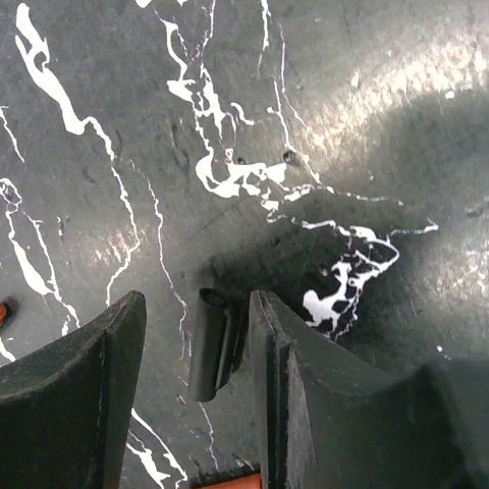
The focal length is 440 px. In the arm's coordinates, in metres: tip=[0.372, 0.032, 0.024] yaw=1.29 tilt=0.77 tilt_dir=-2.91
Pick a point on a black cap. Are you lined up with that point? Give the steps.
Black cap: pixel (214, 341)
Going straight down, the gripper lands at: (203, 295)
Offset right in the picture: about 0.006 m
Offset up in the picture: about -0.016 m
Picture right, in the arm's axes = (cos(yaw), sin(yaw)) = (cos(1.29), sin(1.29)) = (0.277, 0.961)
Picture up, in the arm's axes = (-sin(yaw), cos(yaw)) = (-0.961, 0.277)
Move = offset right * picture right + offset up * picture up = 0.006 * (0.277, 0.961) + (-0.016) * (-0.961, 0.277) = (0.017, 0.001) m
Goal = tip + move = (0.372, 0.032) + (0.017, 0.001) = (0.389, 0.033) m
Distance to move = sqrt(0.017^2 + 0.001^2) = 0.017 m
Lined up (within 0.02 m)? 0.017 < 0.02, so yes
